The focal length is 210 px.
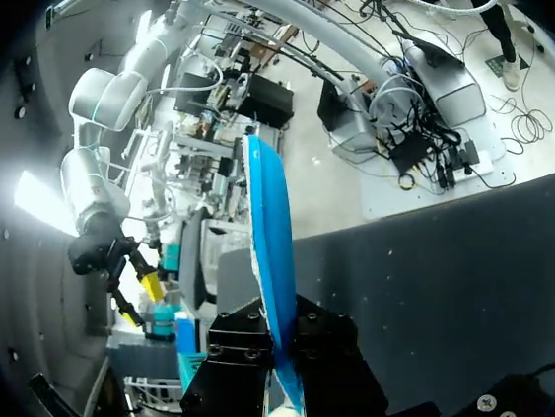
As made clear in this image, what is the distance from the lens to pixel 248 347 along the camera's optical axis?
0.242ft

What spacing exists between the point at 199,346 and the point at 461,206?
1573 millimetres

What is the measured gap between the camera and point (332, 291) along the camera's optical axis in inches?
10.62

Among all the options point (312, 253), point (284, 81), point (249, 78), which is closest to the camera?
point (312, 253)

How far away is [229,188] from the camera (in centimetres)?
333.4

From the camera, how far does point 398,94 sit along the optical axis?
703 millimetres

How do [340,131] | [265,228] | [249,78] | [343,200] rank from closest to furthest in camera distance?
[265,228]
[340,131]
[343,200]
[249,78]

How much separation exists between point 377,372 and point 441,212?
0.198 metres

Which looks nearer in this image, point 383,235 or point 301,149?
point 383,235

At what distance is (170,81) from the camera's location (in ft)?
15.285

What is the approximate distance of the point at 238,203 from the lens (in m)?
2.805

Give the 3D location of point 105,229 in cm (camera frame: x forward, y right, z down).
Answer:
(25.8, -28.6, 2.8)

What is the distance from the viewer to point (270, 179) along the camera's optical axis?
3.06 inches

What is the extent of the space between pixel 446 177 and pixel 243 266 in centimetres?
80.1

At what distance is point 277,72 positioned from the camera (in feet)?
9.176

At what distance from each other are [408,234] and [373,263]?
58 millimetres

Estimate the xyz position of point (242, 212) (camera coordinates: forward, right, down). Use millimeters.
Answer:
(2626, -437, 48)

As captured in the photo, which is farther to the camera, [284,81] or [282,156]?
[284,81]

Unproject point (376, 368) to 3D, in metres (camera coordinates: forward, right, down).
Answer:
(0.173, 0.117, 0.188)

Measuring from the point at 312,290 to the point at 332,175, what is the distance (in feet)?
3.856

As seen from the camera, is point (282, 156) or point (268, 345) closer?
point (268, 345)

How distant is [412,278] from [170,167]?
4.160 m

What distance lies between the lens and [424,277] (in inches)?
6.52
